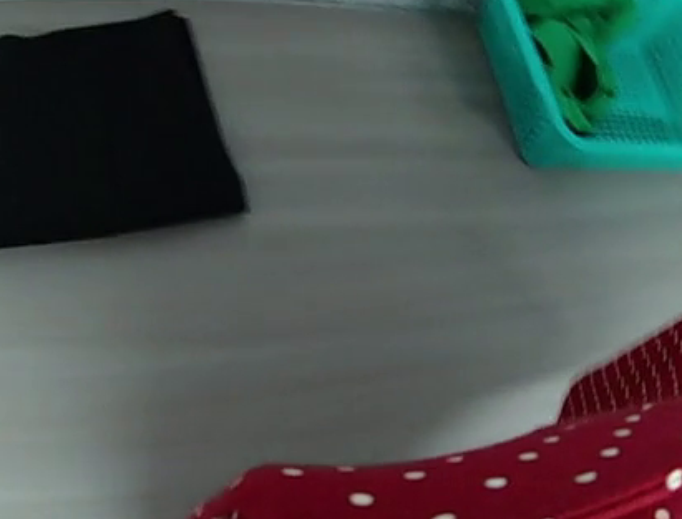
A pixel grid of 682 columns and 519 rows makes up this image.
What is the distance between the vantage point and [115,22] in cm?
60.9

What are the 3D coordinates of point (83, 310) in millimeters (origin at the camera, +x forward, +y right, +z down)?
(521, -200, 41)

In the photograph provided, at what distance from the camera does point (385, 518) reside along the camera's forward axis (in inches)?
3.31

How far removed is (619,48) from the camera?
87.6 centimetres

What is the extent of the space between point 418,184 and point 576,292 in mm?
207

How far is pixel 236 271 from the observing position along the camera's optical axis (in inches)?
22.90

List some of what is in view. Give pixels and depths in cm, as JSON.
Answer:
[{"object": "red cloth", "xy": [629, 450], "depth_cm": 9.9}, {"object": "black garment", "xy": [90, 128], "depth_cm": 54.9}]

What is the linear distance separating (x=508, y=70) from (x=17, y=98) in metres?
0.504

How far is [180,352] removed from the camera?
538 millimetres

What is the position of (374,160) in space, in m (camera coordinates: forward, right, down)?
(0.677, 0.033, -0.097)

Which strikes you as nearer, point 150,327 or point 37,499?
point 37,499

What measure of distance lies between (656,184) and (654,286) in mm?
151

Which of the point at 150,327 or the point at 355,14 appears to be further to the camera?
the point at 355,14

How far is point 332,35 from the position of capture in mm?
725

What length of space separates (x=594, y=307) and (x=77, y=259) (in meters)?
0.519

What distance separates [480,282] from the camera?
0.670 m

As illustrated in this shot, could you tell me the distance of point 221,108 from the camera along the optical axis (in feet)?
2.092

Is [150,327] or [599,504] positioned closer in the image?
[599,504]
